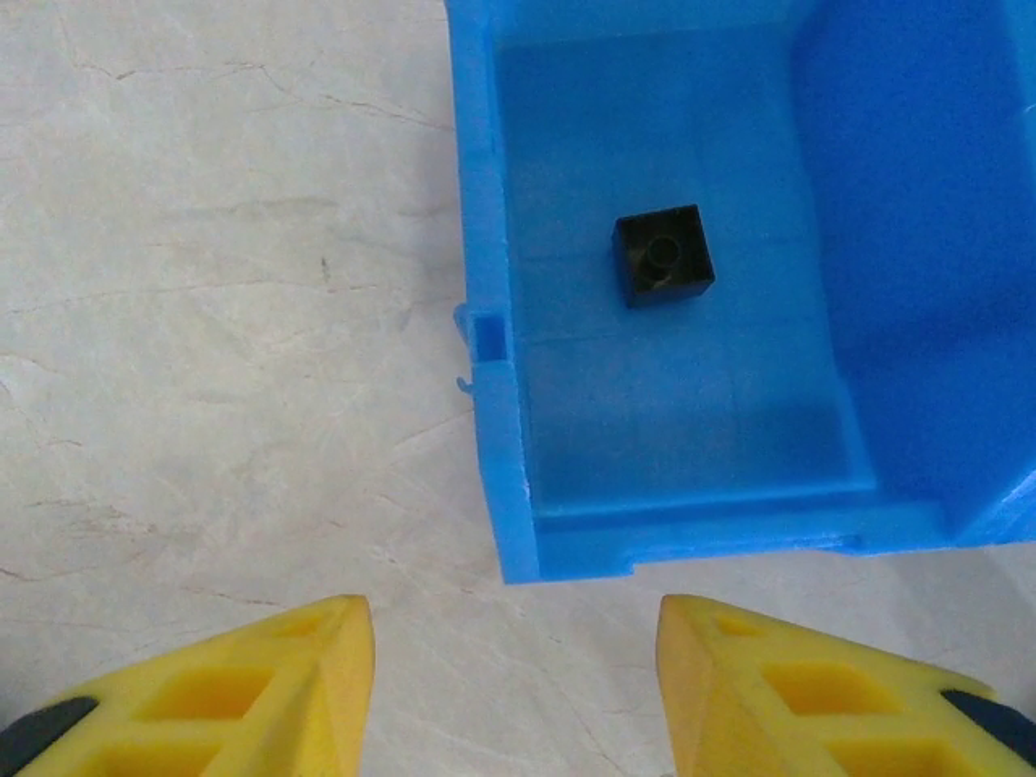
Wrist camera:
Give me the width of the small black cube, please. Roughly is fine. Tell me briefly.
=> Close to 34mm.
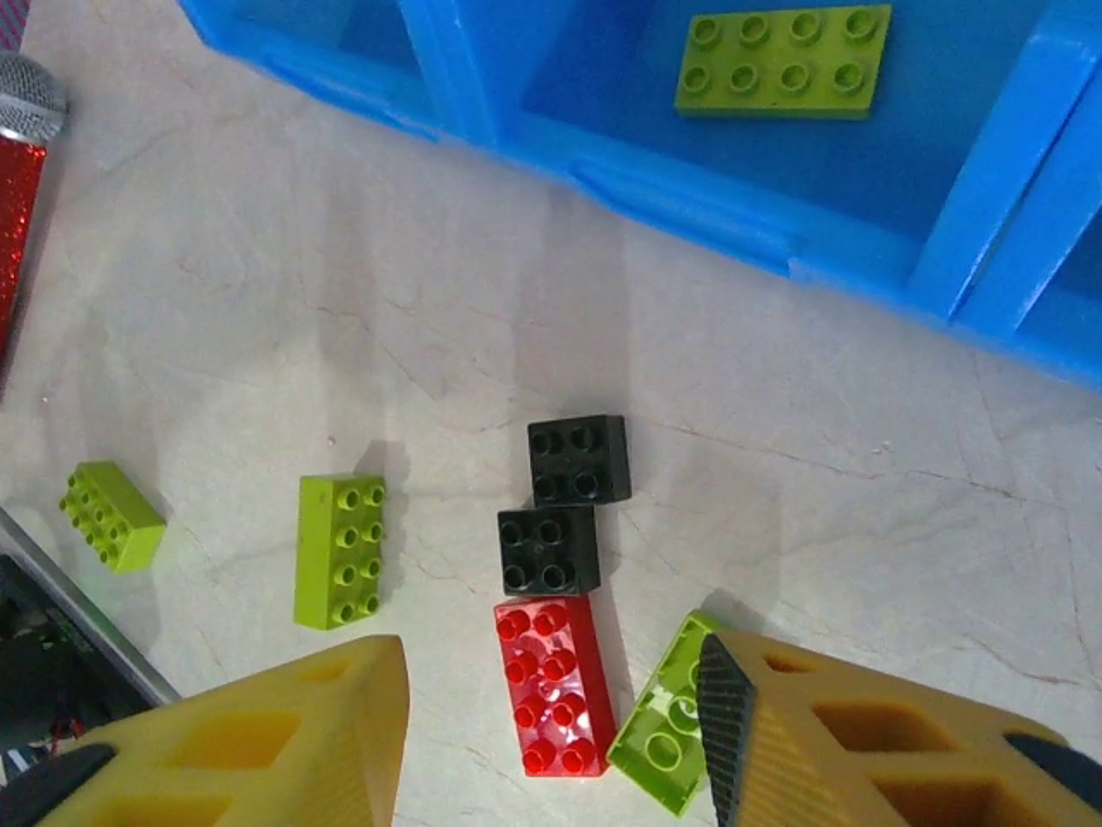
Give me the width of the red rectangular plastic brick at pixel x=560, y=702, please. Roughly is fine. Tell me briefly.
=> Close to 36mm.
